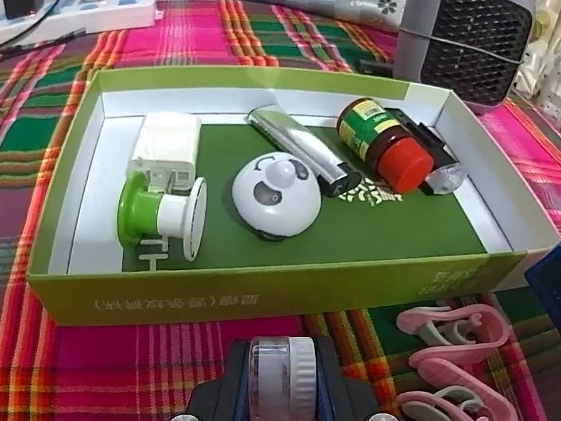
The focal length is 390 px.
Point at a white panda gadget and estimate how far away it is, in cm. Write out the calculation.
Location: (277, 195)
Edges: (249, 162), (305, 229)
Apparent span = √((305 - 249)² + (229 - 162)²) = 87 px
Physical span ≈ 4.0 cm
Depth = focal length · physical span / apparent span = 390 · 4.0 / 87 = 17.9 cm
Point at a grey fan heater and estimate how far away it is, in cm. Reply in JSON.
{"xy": [465, 19], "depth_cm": 23.1}
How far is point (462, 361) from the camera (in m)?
0.14
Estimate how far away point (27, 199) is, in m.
0.17
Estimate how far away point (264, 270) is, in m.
0.12
